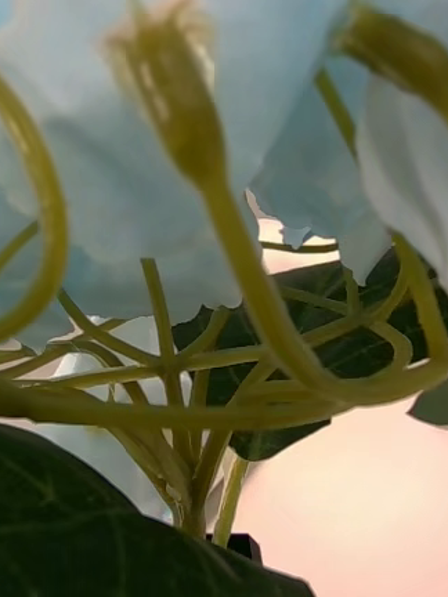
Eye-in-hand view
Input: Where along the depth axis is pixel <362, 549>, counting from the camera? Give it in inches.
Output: 18.1 in.
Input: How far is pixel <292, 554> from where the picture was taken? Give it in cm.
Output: 50.1 cm.
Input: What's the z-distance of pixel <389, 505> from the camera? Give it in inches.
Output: 18.6 in.
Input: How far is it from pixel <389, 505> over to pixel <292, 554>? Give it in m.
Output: 0.101 m.
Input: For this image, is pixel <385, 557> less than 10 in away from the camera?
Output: No.
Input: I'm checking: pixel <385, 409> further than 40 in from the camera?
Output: No.
